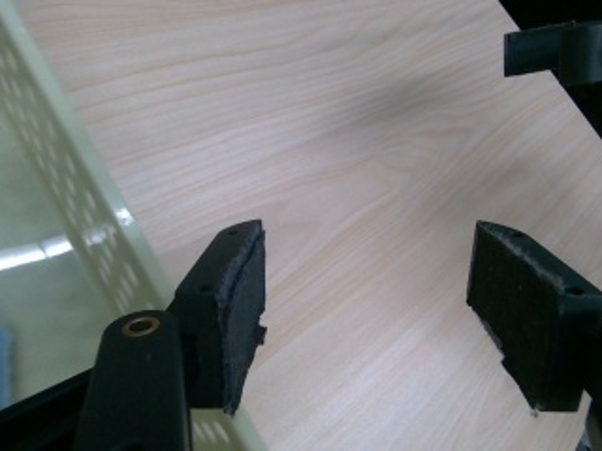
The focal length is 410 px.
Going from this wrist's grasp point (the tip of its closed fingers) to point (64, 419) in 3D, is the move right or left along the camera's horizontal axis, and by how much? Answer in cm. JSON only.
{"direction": "left", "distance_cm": 5.4}

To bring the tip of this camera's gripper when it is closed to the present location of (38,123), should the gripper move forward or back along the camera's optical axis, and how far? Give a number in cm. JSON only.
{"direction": "forward", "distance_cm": 5.0}

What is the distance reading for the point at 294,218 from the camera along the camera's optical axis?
256mm

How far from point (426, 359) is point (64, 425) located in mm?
231

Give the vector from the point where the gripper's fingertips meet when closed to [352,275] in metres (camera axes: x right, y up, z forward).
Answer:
(0.014, -0.024, 0.145)

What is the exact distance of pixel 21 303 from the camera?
188 mm

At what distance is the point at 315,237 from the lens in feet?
0.84

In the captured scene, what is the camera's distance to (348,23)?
0.35 m

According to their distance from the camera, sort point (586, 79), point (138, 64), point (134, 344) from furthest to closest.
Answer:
point (138, 64) > point (586, 79) > point (134, 344)

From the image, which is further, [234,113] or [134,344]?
[234,113]

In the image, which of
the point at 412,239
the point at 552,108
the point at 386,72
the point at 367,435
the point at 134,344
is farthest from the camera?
the point at 552,108

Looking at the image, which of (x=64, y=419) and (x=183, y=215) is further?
(x=183, y=215)

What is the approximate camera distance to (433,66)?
1.232 ft

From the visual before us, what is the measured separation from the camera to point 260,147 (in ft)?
0.87

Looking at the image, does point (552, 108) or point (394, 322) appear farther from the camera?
point (552, 108)

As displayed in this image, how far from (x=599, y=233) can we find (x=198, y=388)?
44.6cm

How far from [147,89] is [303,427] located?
0.696 feet

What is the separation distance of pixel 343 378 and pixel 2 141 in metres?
0.21

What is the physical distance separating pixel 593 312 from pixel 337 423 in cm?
18.4

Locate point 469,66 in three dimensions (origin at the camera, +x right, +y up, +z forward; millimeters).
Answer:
(171, 161, 401)

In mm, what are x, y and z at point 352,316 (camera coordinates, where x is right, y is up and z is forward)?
(32, -56, 247)

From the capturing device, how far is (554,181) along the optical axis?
38.7 centimetres

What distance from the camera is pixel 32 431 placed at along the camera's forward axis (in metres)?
0.06

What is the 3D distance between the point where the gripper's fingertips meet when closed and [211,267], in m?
0.05

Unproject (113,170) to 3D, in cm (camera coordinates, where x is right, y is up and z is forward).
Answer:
(-9.9, 3.0, 22.5)

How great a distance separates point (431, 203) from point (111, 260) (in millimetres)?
230

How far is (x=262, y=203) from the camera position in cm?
25.2
